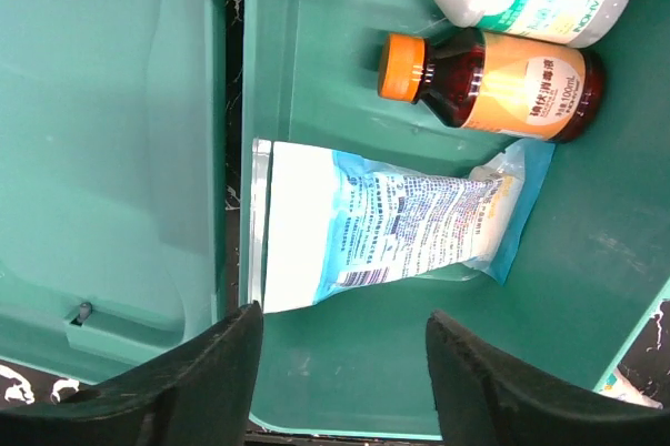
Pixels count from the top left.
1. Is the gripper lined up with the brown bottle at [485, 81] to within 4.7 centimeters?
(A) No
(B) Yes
(A) No
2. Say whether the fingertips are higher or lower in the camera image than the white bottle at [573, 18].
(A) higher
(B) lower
(B) lower
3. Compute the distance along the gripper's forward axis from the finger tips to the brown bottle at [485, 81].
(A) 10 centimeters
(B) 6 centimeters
(A) 10 centimeters
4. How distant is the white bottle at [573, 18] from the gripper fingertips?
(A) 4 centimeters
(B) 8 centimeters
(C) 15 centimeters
(C) 15 centimeters
